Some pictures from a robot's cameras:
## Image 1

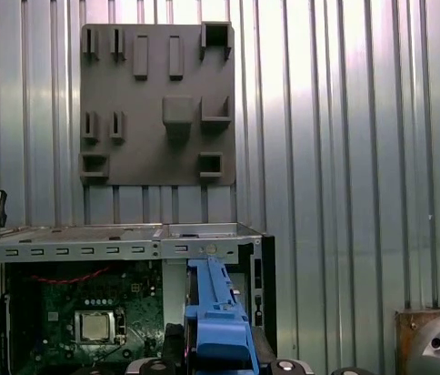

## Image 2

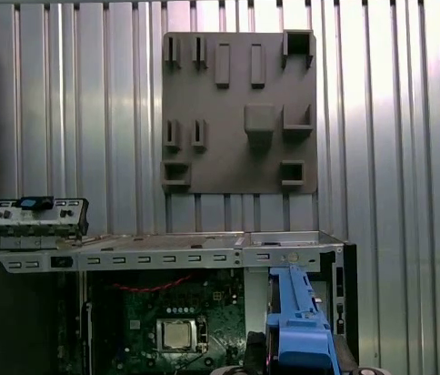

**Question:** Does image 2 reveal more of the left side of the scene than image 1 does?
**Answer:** yes

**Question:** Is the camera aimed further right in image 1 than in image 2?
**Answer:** yes

